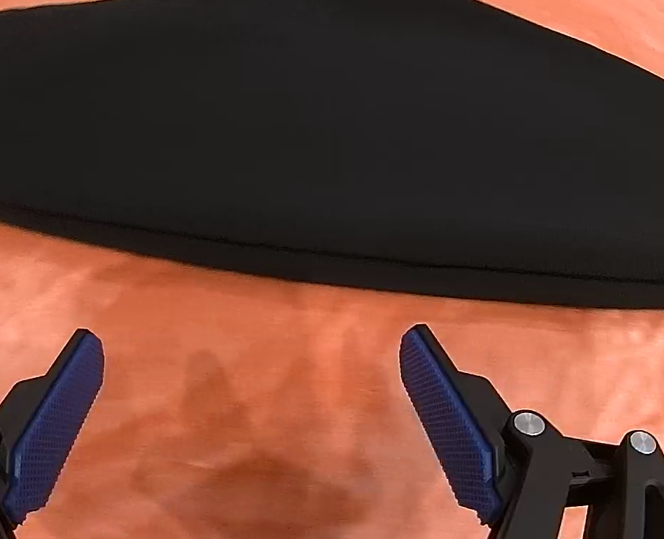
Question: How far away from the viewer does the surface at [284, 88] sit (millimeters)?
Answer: Looks like 200 mm.

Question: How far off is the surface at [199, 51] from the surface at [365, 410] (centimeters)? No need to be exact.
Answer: 19 cm

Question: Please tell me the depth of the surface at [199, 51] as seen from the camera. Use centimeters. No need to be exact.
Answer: The surface at [199, 51] sits about 21 cm away.

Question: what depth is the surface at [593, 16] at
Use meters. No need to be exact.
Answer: The surface at [593, 16] sits about 0.30 m away.

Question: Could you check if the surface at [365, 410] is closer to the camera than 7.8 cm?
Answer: nope

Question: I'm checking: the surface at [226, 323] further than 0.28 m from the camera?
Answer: nope

